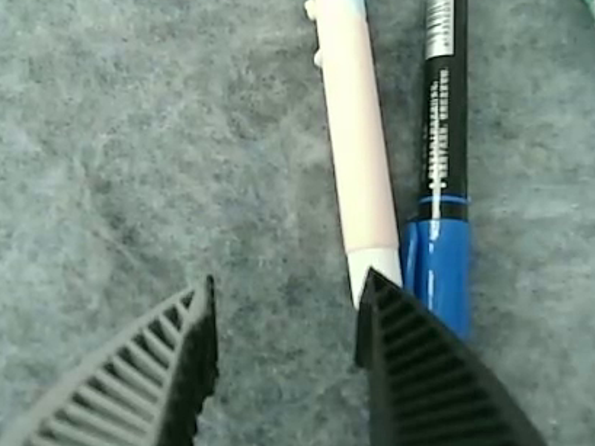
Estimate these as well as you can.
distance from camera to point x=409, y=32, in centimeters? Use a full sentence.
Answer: The z-distance from the camera to point x=409, y=32 is 18.5 centimetres.
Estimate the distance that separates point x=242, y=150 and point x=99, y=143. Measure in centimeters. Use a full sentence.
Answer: From point x=242, y=150 to point x=99, y=143 it is 3.6 centimetres.
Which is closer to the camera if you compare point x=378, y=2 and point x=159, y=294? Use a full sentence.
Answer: Out of point x=378, y=2 and point x=159, y=294, closest to the camera is point x=159, y=294.
